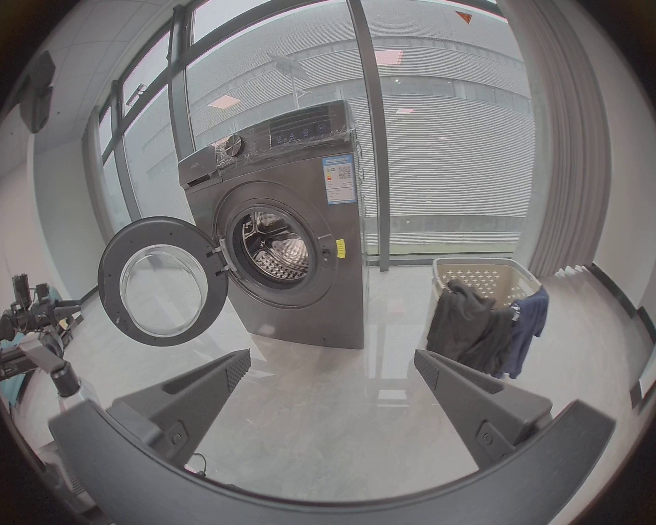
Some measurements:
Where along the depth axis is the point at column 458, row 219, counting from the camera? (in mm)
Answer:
About 1061 mm
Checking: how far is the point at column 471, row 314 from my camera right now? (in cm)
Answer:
About 35.8 cm
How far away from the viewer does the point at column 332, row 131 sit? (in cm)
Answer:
About 32.5 cm
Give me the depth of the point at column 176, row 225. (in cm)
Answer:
About 43.8 cm
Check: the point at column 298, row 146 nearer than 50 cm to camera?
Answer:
Yes
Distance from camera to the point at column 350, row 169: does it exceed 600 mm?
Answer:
No
